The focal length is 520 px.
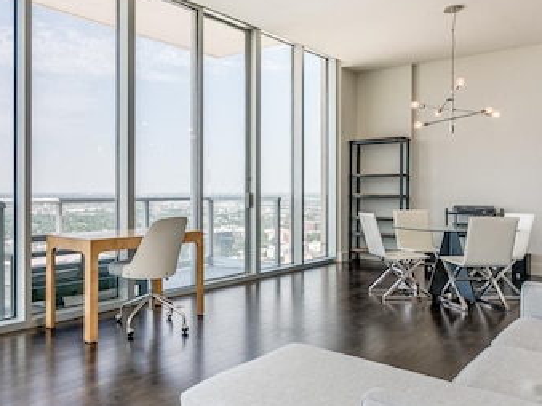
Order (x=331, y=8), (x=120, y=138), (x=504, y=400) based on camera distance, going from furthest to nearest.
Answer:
1. (x=331, y=8)
2. (x=120, y=138)
3. (x=504, y=400)

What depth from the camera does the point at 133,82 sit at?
4582 millimetres

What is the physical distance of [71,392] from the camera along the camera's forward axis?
2706 millimetres

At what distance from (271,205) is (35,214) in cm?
337

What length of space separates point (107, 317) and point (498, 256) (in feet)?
11.7

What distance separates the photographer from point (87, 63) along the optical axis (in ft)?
14.1

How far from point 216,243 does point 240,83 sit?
188 centimetres

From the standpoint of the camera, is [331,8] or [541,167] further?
[541,167]

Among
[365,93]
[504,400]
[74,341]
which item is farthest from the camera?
[365,93]

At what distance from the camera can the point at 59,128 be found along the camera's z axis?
4062 millimetres

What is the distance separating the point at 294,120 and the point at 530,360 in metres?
5.17

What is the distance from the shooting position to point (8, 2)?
3.67 meters

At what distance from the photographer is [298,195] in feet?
23.6

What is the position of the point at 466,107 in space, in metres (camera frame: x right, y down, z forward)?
(2.65, -1.34, 7.71)

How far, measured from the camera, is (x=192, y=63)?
534 centimetres

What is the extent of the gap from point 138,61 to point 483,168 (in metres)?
5.10

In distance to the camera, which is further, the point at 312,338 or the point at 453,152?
the point at 453,152

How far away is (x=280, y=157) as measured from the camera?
6848mm

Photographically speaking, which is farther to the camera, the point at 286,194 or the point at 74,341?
the point at 286,194

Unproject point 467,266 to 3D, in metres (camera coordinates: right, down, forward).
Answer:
(1.76, 0.57, 5.17)

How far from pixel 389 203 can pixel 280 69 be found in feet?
9.07

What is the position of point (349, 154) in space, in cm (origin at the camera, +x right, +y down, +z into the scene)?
(116, -76, 828)

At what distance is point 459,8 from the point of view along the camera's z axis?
18.4 ft
